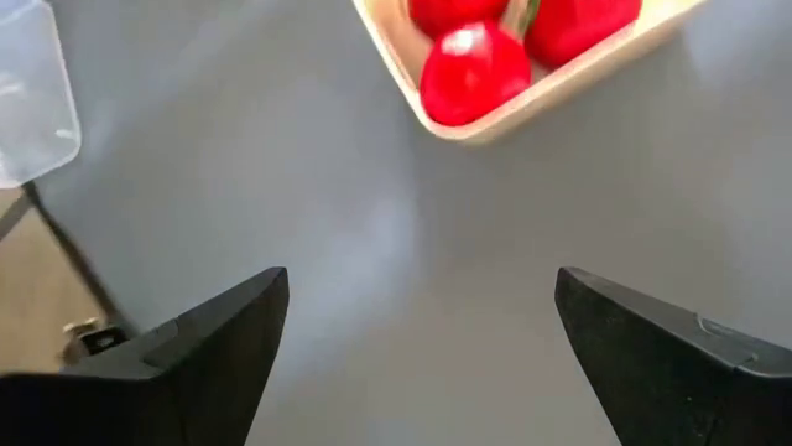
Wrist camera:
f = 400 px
Question: Up or down from the gripper's aim in the wrist cam: how far to the red tomato near (477, 68)?
Answer: Nudge it 0.058 m up.

Question: Tell me whether the red tomato near (477, 68) is left or right of the end effector.
Answer: Right.

Question: If the hand keeps moving straight where it points, how far until the fingertips are level with the red tomato near (477, 68)?
Answer: 0.165 m more.

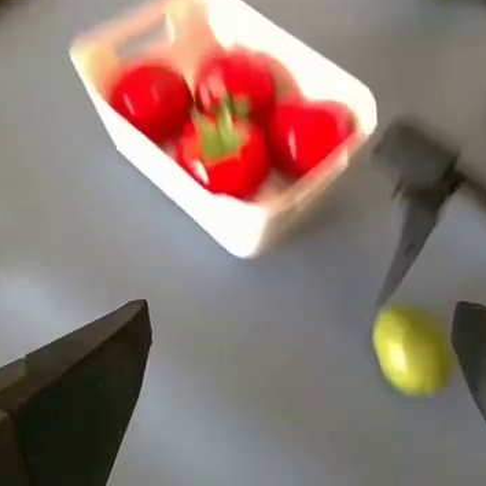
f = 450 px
Question: Up or down from the gripper's aim in the wrist cam: how far to the white tray near (187, 24)?
Answer: Nudge it 0.103 m up.

Question: Tell me whether the white tray near (187, 24) is left or right of the end effector.
Answer: Left.

Question: If the hand keeps moving straight where it points, how far until the fingertips are level with the white tray near (187, 24)?
Answer: 0.320 m more.

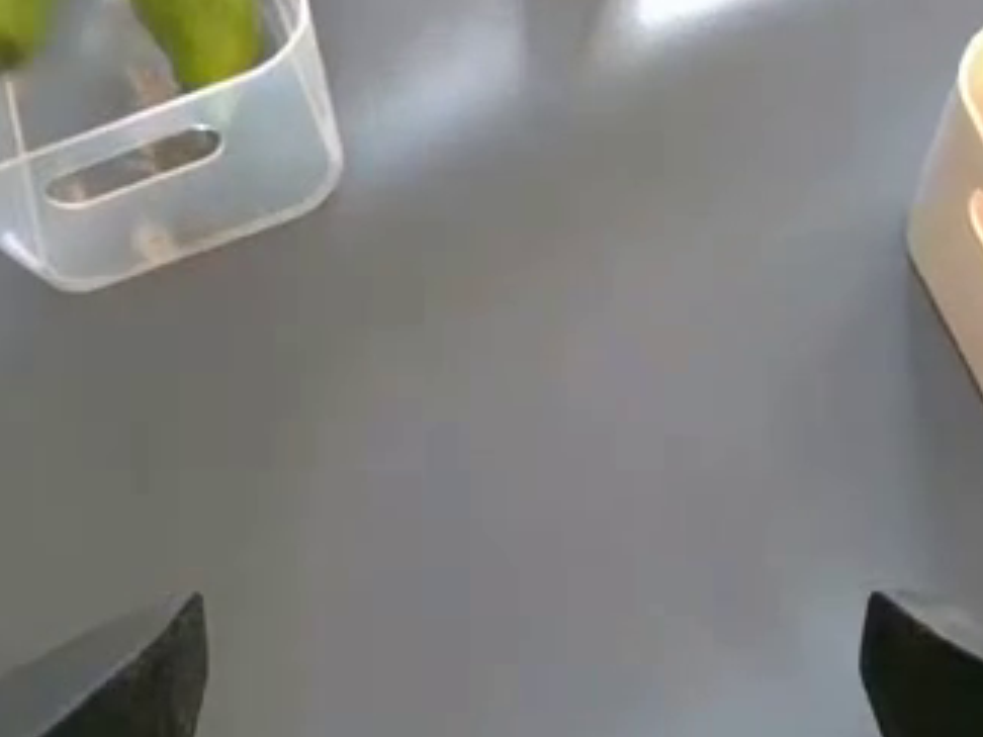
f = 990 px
Question: Up or down from the gripper's aim in the wrist cam: how far to the green cucumber near (198, 37)?
Answer: Nudge it 0.083 m up.

Question: Tell me whether the green cucumber near (198, 37) is left or right of the end effector.
Answer: Left.

Question: If the hand keeps moving straight where it points, how far until the fingertips are level with the green cucumber near (198, 37)?
Answer: 0.304 m more.

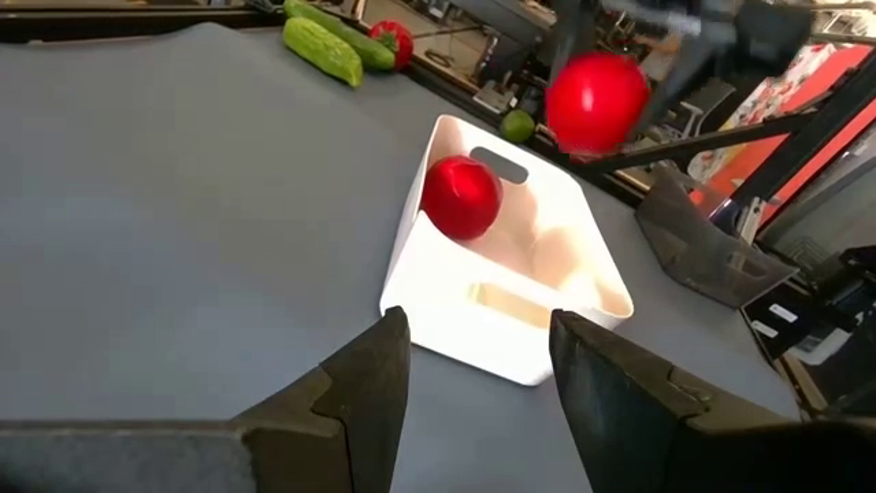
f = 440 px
Question: Up or down from the gripper's aim in the wrist cam: how far to the red tomato near (597, 91)?
Answer: Nudge it 0.055 m up.

Question: Tell me whether the red tomato near (597, 91) is left or right of the end effector.
Answer: Right.

Question: If the hand keeps moving straight where it points, how far until the fingertips are level with the red tomato near (597, 91)?
Answer: 0.208 m more.

